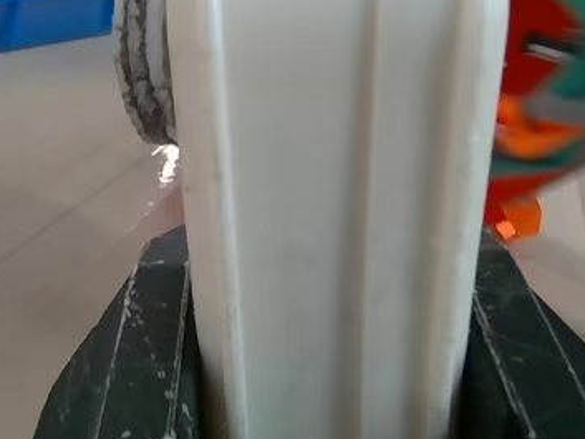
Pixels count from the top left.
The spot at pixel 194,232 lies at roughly 6.1 cm from the camera.
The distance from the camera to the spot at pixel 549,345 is 6.4 cm.
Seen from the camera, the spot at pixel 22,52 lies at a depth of 54.4 cm.
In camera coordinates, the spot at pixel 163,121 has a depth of 6.7 cm.
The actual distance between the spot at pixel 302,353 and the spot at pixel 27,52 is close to 55.8 cm.
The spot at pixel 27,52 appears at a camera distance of 54.6 cm.
